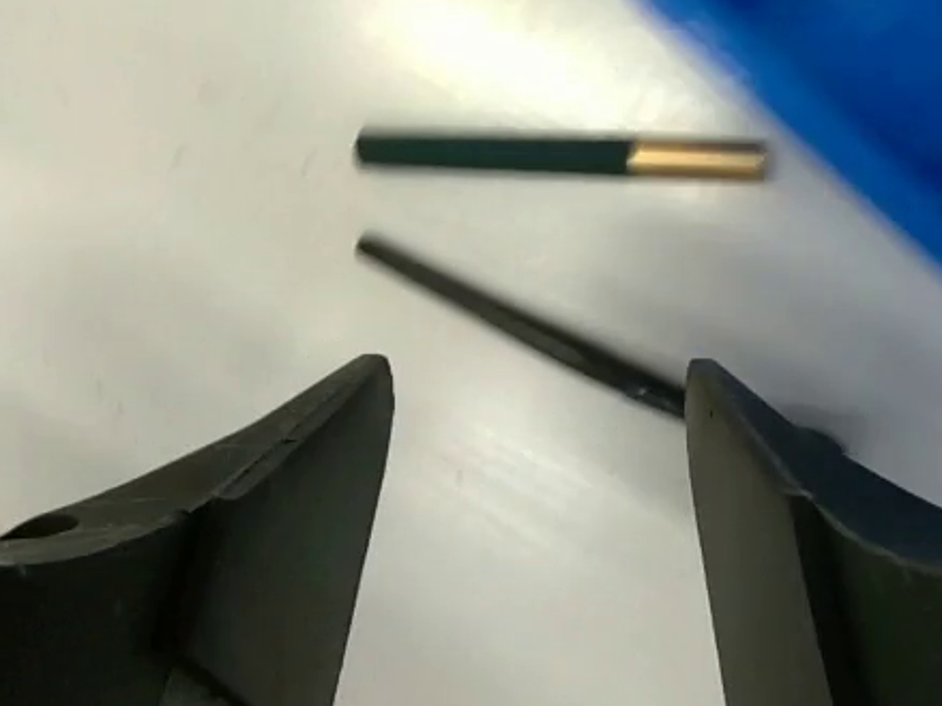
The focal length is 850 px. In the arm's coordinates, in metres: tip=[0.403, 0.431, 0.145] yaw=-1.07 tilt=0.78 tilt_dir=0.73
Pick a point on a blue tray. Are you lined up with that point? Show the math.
Blue tray: at (915, 78)
Going straight down, the gripper lands at: (642, 282)
Offset right in the image ≈ 0.080 m
Offset up in the image ≈ 0.062 m
Image right, in the arm's axes = (cos(yaw), sin(yaw)) = (cos(-1.07), sin(-1.07)) = (0.480, -0.877)
Image up, in the arm's axes = (-sin(yaw), cos(yaw)) = (0.877, 0.480)
Move = offset right · image right + offset up · image up = 0.080 · (0.480, -0.877) + 0.062 · (0.877, 0.480) = (0.093, -0.040) m
Target = tip + move = (0.403, 0.431) + (0.093, -0.040) = (0.496, 0.391) m
Distance to move = √(0.093² + (-0.040)²) = 0.101 m
Lined up (within 0.02 m)? 0.101 ≥ 0.02, so no
